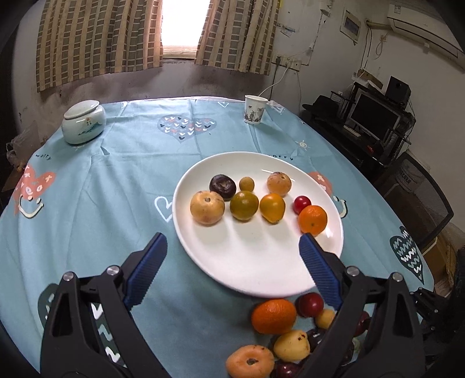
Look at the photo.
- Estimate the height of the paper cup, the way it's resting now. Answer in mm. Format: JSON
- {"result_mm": 75}
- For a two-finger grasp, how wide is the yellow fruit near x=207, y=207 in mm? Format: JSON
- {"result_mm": 44}
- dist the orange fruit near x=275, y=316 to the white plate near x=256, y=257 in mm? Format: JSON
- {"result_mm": 88}
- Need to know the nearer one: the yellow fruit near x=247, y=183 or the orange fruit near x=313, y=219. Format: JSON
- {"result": "orange fruit"}
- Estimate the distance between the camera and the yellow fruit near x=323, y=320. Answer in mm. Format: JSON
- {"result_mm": 141}
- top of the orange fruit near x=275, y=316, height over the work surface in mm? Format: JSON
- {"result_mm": 38}
